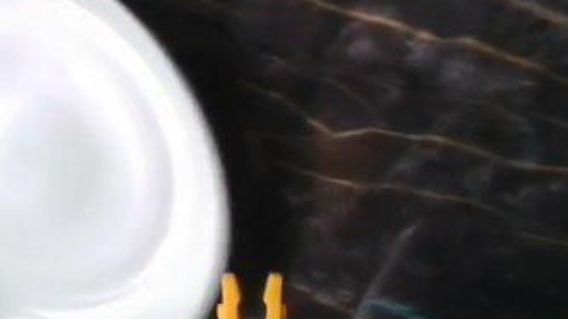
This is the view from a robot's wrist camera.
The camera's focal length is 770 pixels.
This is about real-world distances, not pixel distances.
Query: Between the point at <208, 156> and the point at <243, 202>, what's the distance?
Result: 4.5 cm
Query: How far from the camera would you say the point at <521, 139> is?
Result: 28.6 cm
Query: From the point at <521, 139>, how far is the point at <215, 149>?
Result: 12.1 cm
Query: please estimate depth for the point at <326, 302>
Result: 33.5 cm
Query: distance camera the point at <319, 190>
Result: 31.6 cm
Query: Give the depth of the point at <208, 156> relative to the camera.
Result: 28.8 cm
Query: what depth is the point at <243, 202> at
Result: 32.8 cm
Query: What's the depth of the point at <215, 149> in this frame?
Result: 32.2 cm
